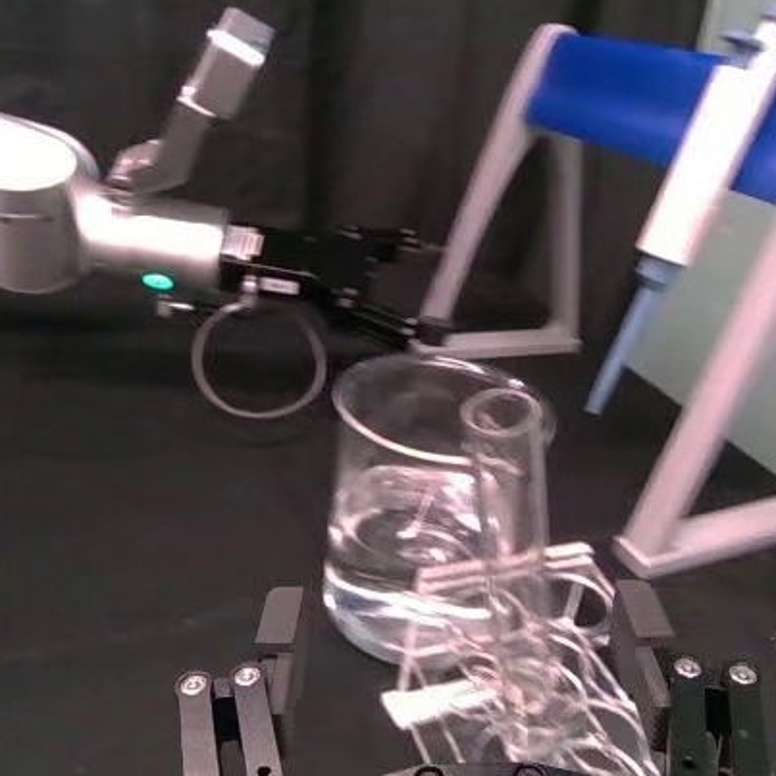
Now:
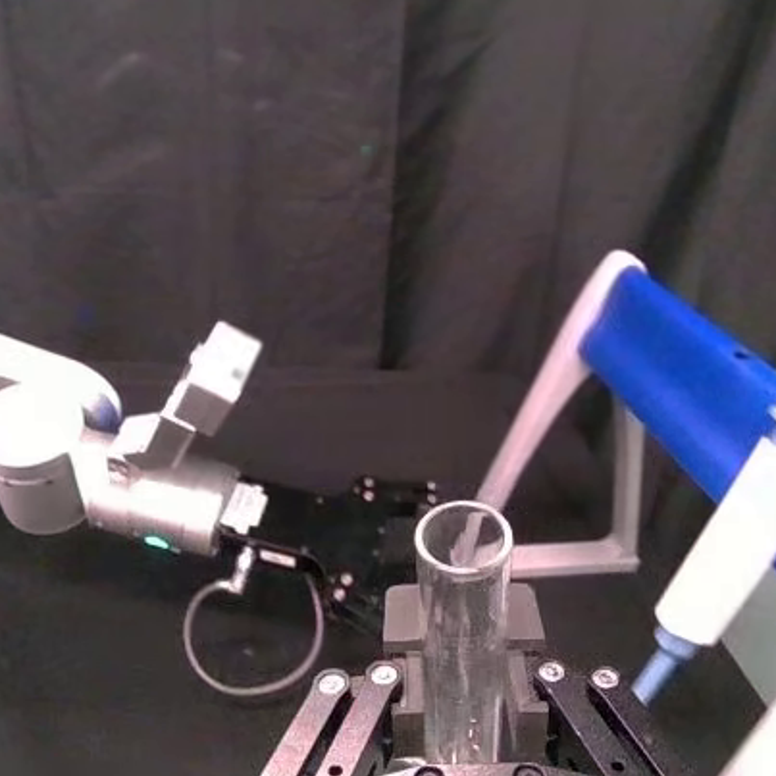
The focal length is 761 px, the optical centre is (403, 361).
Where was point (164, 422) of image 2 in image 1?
[181, 114]
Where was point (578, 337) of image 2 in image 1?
[520, 105]
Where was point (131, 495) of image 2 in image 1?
[133, 231]
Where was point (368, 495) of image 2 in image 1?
[355, 236]
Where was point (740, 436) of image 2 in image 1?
[687, 107]
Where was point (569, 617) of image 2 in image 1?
[527, 381]
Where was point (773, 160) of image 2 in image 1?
[646, 17]
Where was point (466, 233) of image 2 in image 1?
[380, 93]
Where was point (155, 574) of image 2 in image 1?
[135, 365]
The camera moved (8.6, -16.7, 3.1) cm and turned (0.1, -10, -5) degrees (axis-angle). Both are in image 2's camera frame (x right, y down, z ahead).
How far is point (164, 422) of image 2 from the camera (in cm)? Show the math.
Same point in image 1: (181, 114)
Lens distortion: small
Corrected for the turn = (181, 114) rotated by (-0.1, 10, 5) degrees = (341, 111)
Shift in y = 111 - 422 = -311 px
Pixels from centre = 111 - 361 = -250 px
Depth = (focal length * move down - pixels from centre * move ahead) / shift = (761 * (-16.7) - (-250) * 3.1) / (-311) = (-12708.7 - (-775)) / (-311) = -11933.7 / (-311) = 38.4 cm
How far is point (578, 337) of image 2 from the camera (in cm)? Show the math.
Same point in image 1: (520, 105)
Lens distortion: small
Corrected for the turn = (520, 105) rotated by (-0.1, 10, 5) degrees = (684, 112)
Shift in y = 112 - 337 = -225 px
Pixels from centre = 112 - 361 = -249 px
Depth = (focal length * move down - pixels from centre * move ahead) / shift = (761 * (-16.7) - (-249) * 3.1) / (-225) = (-12708.7 - (-771.9)) / (-225) = -11936.8 / (-225) = 53.1 cm
